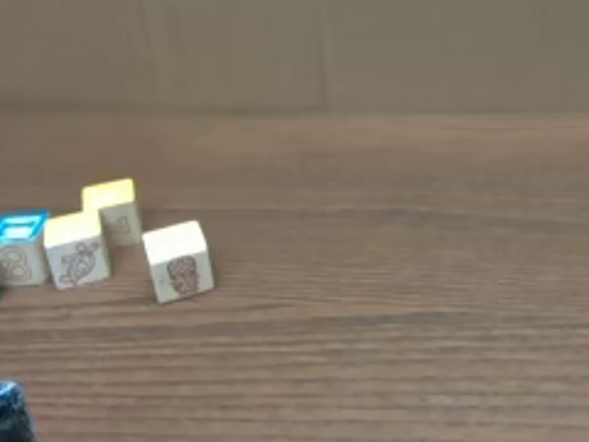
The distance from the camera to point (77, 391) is 15.9 inches.
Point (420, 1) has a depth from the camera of 23.1 inches.
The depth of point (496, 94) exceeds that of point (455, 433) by 10.3 inches.
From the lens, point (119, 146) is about 25.5 inches away.
